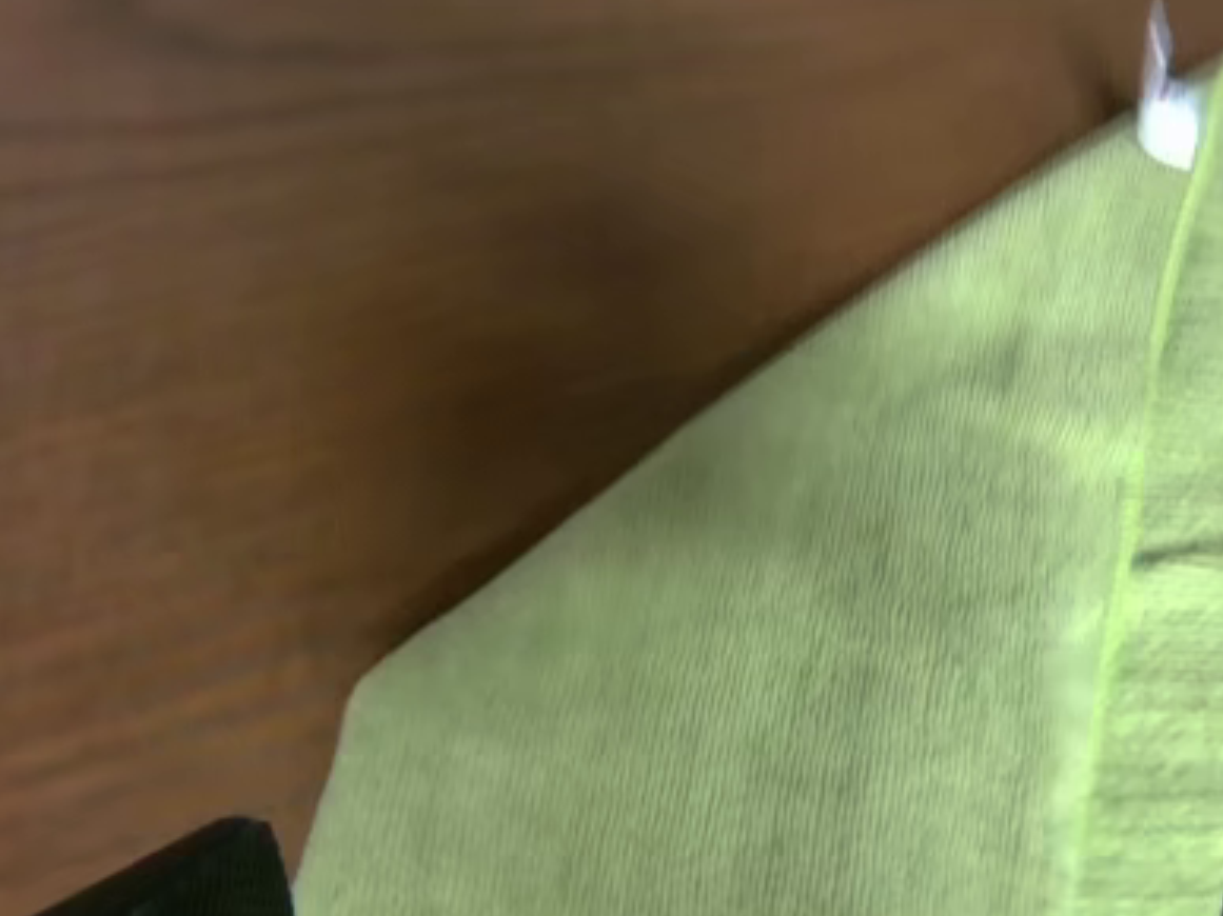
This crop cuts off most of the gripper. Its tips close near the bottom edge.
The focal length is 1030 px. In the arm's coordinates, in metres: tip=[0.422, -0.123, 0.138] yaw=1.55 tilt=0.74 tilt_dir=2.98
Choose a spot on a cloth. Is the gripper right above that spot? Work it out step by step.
Cloth: at (807, 784)
Where the gripper would land: (659, 839)
Offset right in the image ≈ 0.033 m
Offset up in the image ≈ 0.013 m
Image right, in the arm's axes = (cos(yaw), sin(yaw)) = (cos(1.55), sin(1.55)) = (0.021, 1.000)
Image up, in the arm's axes = (-sin(yaw), cos(yaw)) = (-1.000, 0.021)
Move = offset right · image right + offset up · image up = 0.033 · (0.021, 1.000) + 0.013 · (-1.000, 0.021) = (-0.012, 0.033) m
Goal = tip + move = (0.422, -0.123) + (-0.012, 0.033) = (0.410, -0.090) m
Distance to move = √((-0.012)² + 0.033²) = 0.035 m
Lined up (within 0.02 m)? 0.035 ≥ 0.02, so no
